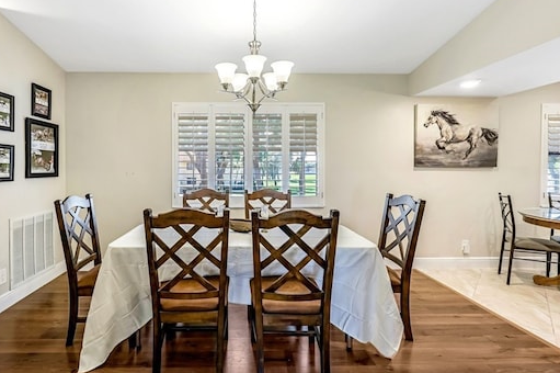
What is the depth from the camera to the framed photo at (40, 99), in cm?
359.4
